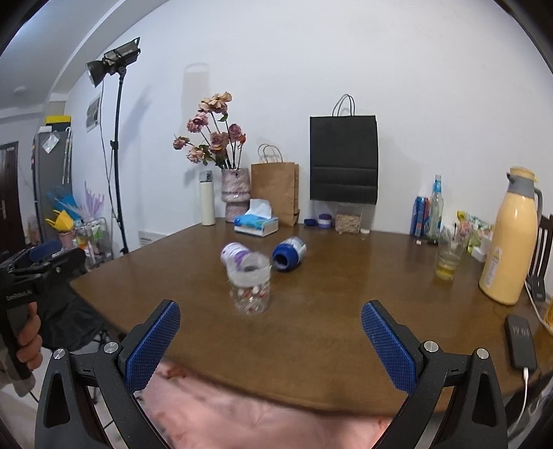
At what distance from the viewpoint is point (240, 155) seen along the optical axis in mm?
949

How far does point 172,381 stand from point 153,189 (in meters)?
1.269

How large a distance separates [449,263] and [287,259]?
421 millimetres

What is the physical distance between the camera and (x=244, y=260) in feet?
1.137

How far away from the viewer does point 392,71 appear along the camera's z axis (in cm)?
65.5

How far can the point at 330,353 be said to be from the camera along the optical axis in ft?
0.826

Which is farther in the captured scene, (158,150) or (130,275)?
(158,150)

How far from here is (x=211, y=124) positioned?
99.0 cm

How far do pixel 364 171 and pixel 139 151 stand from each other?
1.373 m

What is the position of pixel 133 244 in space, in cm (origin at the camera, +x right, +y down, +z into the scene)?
(-113.5, 14.5, 145.5)

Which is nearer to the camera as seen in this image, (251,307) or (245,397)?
(245,397)

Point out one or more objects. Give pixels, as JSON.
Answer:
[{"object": "clear cup", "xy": [249, 286]}]

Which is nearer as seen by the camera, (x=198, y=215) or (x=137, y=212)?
(x=198, y=215)

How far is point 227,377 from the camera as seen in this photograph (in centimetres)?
21.0

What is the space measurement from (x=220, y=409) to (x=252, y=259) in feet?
0.784

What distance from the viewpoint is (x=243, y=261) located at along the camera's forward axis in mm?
344

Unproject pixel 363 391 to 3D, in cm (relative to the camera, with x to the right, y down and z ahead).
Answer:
(10.2, 19.1, 18.2)

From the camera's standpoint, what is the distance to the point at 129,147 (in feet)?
4.080
